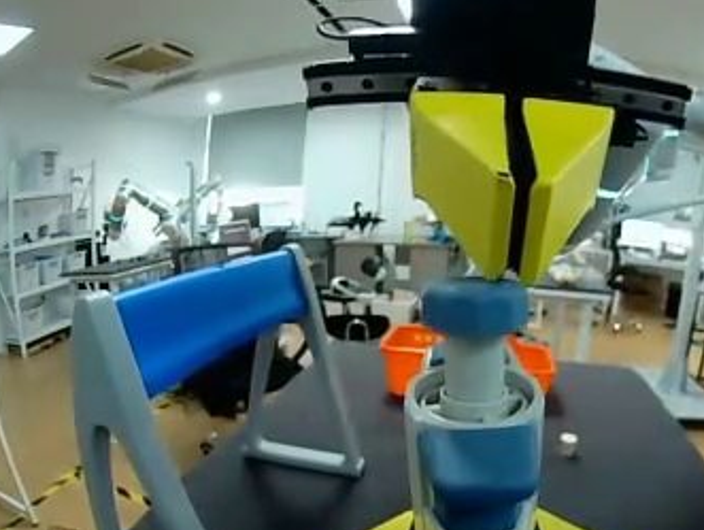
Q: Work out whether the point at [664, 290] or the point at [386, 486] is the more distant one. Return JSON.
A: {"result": "point at [664, 290]"}
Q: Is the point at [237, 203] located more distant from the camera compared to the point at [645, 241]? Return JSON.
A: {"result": true}
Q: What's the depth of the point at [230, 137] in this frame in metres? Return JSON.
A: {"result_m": 6.3}
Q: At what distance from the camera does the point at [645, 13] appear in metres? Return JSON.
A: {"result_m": 2.4}
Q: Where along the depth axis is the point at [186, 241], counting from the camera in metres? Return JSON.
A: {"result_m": 2.9}
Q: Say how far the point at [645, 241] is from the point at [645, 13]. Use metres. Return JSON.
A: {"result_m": 3.3}
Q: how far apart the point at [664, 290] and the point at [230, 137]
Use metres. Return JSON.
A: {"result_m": 6.3}
